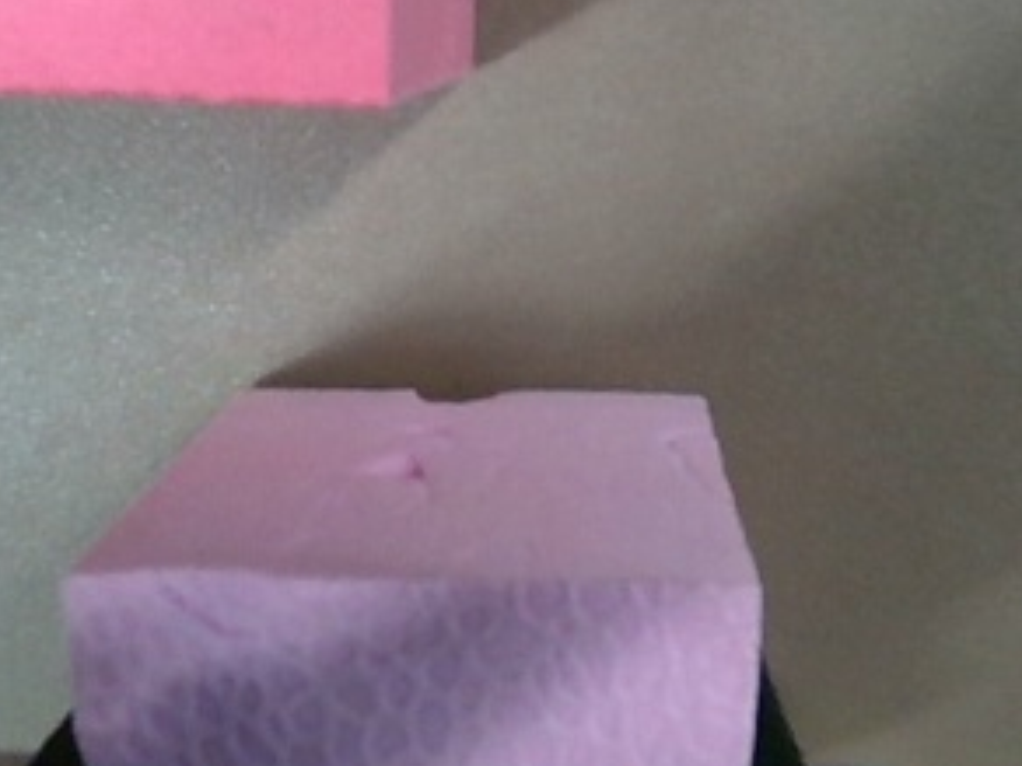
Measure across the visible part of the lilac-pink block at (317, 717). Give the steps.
Physical span ≈ 6.0 cm
Opposite edges: (78, 717), (754, 717)
Apparent span = 754 - 78 = 676 px
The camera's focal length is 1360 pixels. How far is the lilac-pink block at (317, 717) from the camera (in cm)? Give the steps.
Depth = focal length · physical span / apparent span = 1360 · 6.0 / 676 = 12.1 cm
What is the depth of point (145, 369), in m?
0.181
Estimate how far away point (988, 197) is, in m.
0.170
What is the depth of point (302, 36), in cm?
11.3
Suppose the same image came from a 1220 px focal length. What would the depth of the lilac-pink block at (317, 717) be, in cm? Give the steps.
Depth = focal length · physical span / apparent span = 1220 · 6.0 / 676 = 10.8 cm
